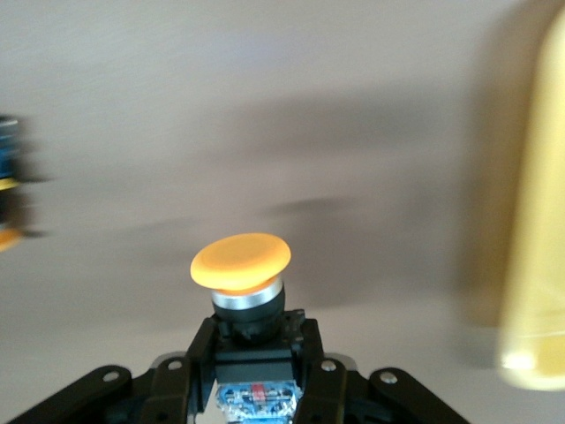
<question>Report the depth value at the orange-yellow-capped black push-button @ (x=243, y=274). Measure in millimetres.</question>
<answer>about 121 millimetres</answer>
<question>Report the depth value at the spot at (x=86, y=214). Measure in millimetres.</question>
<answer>about 215 millimetres</answer>
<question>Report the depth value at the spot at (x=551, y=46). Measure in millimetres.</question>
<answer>about 191 millimetres</answer>
